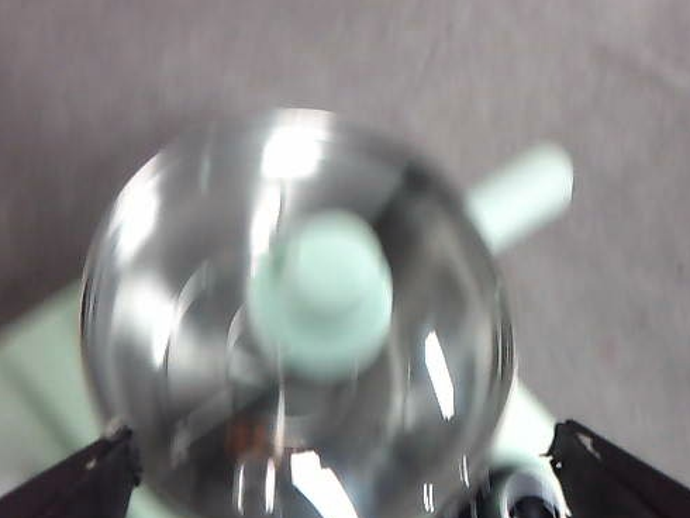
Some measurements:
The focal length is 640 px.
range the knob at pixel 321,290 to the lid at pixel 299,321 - 1.6cm
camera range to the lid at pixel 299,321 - 20.5cm
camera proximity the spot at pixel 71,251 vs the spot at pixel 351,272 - the spot at pixel 351,272
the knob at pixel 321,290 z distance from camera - 19.6cm
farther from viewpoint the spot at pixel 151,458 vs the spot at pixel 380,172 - the spot at pixel 380,172
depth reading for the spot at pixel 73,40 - 42.7cm
